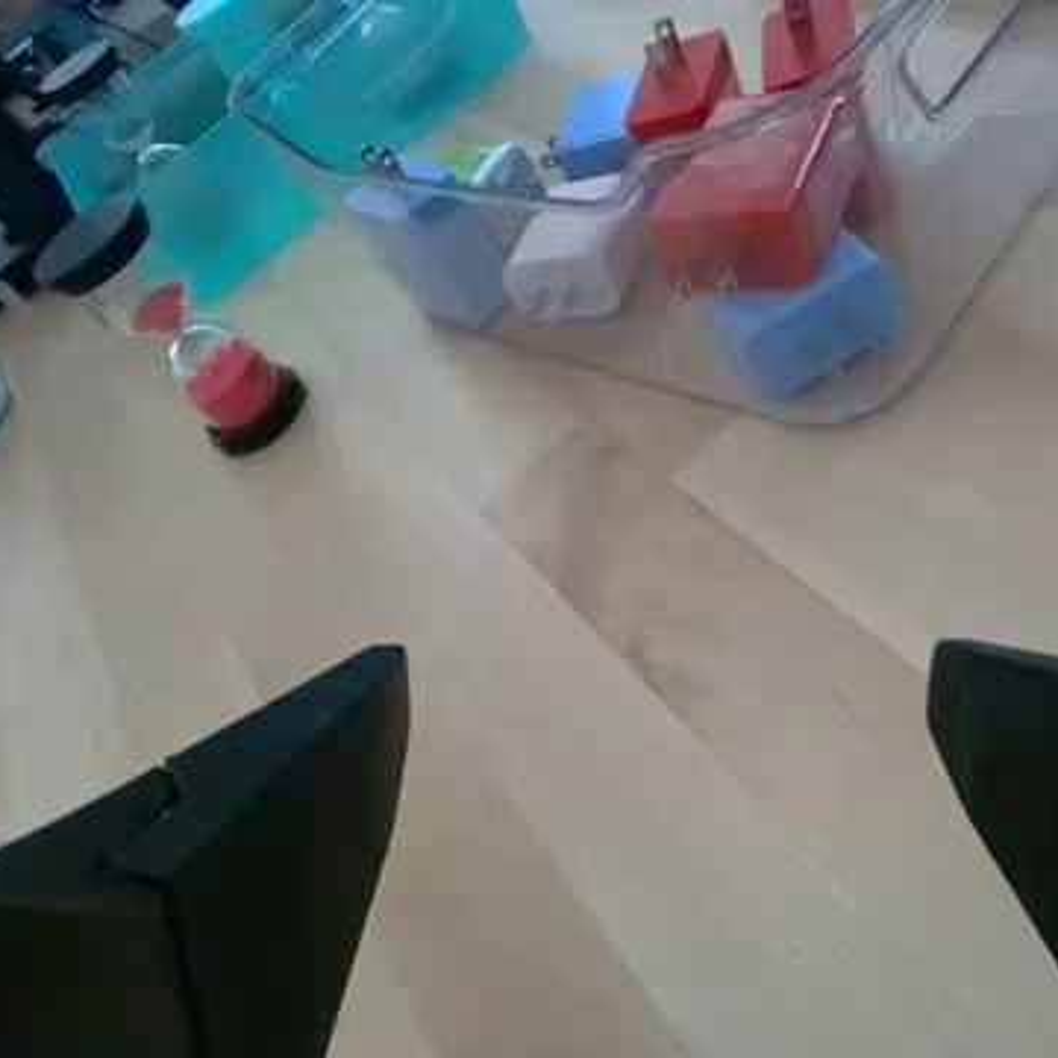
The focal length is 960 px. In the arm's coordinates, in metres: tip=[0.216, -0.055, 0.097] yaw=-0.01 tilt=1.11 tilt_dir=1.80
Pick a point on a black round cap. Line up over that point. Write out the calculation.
Black round cap: at (89, 251)
Spot straight below the gripper: (891, 952)
Error right in the picture ≈ -0.212 m
Error up in the picture ≈ 0.231 m
Picture right, in the arm's axes = (cos(yaw), sin(yaw)) = (cos(-0.01), sin(-0.01)) = (1.000, -0.010)
Picture up, in the arm's axes = (-sin(yaw), cos(yaw)) = (0.010, 1.000)
Move = error right × picture right + error up × picture up = -0.212 × (1.000, -0.010) + 0.231 × (0.010, 1.000) = (-0.210, 0.233) m
Goal = tip + move = (0.216, -0.055) + (-0.210, 0.233) = (0.006, 0.178) m
Distance to move = √((-0.210)² + 0.233²) = 0.314 m
Already lined up (within 0.02 m)? 0.314 ≥ 0.02, so no
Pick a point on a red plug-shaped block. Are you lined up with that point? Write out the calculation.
Red plug-shaped block: at (692, 77)
Spot straight below the gripper: (891, 952)
Error right in the picture ≈ -0.001 m
Error up in the picture ≈ 0.249 m
Picture right, in the arm's axes = (cos(yaw), sin(yaw)) = (cos(-0.01), sin(-0.01)) = (1.000, -0.010)
Picture up, in the arm's axes = (-sin(yaw), cos(yaw)) = (0.010, 1.000)
Move = error right × picture right + error up × picture up = -0.001 × (1.000, -0.010) + 0.249 × (0.010, 1.000) = (0.001, 0.249) m
Goal = tip + move = (0.216, -0.055) + (0.001, 0.249) = (0.217, 0.194) m
Distance to move = √(0.001² + 0.249²) = 0.249 m
Lined up (within 0.02 m)? 0.249 ≥ 0.02, so no
